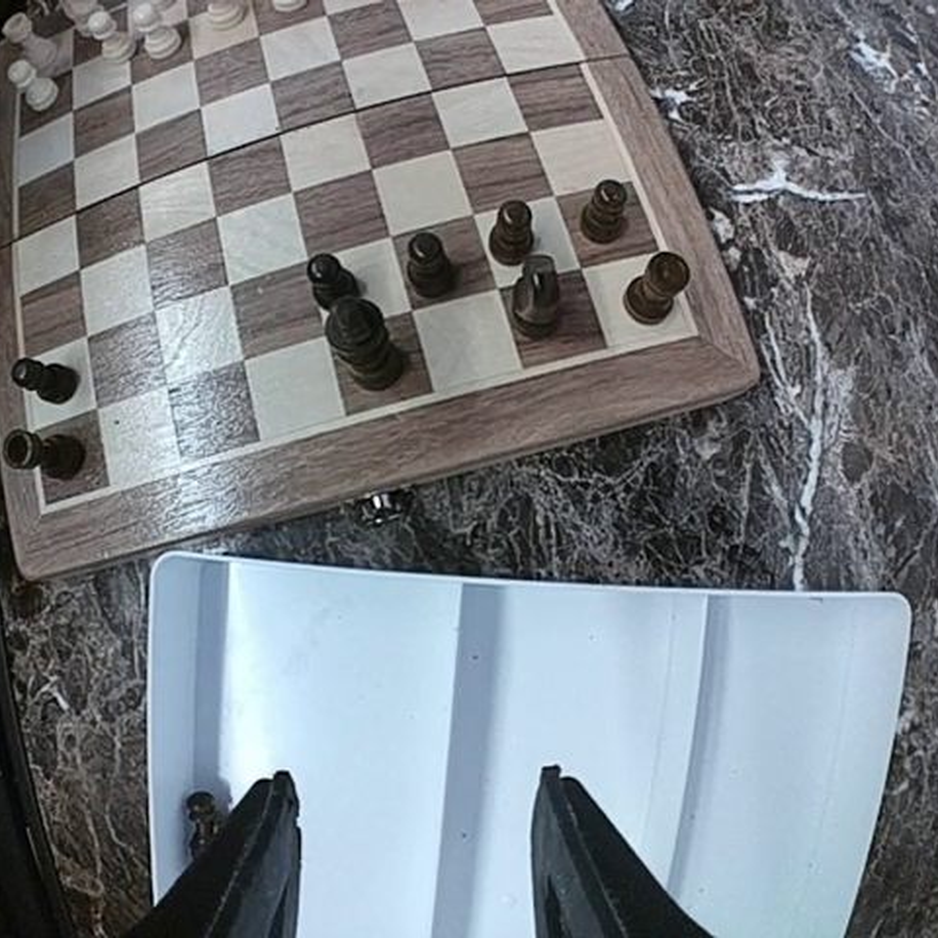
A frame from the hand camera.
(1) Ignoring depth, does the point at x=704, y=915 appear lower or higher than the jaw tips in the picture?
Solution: lower
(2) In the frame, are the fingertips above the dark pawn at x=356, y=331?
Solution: no
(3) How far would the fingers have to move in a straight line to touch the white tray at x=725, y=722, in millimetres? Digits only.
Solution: 179
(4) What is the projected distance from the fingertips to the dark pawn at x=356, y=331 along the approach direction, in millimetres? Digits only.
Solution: 112
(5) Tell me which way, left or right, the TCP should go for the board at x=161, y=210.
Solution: left
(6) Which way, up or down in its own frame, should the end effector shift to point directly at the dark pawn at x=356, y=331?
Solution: up
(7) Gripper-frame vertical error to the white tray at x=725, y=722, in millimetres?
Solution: 94 down
